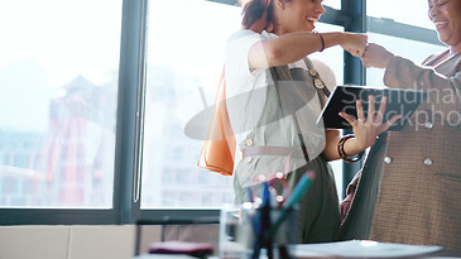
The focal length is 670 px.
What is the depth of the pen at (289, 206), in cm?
86.6
